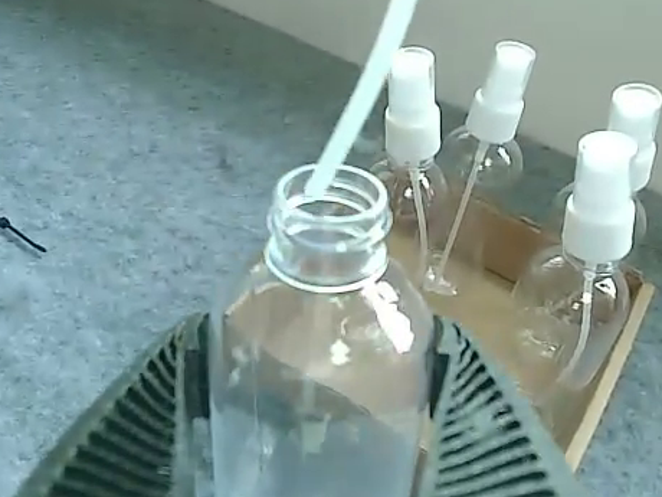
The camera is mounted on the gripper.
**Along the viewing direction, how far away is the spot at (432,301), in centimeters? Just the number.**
35.1

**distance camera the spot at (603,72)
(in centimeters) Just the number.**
44.4

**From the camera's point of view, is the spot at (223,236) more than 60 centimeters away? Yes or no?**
no

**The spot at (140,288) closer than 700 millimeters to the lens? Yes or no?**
yes

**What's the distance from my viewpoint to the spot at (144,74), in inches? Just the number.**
19.7

